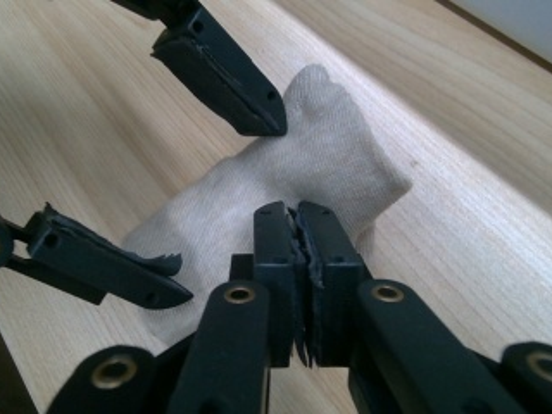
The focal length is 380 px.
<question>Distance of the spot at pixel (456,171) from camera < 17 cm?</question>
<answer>yep</answer>
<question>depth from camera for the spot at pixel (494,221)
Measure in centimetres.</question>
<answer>Approximately 12.8 cm.</answer>
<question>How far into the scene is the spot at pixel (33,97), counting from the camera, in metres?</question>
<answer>The camera is 0.172 m from the spot at pixel (33,97).</answer>
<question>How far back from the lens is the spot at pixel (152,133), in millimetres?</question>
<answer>I'd estimate 156 mm.</answer>
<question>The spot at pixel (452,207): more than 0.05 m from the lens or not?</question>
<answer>yep</answer>
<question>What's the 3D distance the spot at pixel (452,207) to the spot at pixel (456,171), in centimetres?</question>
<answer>My estimate is 1.4 cm.</answer>
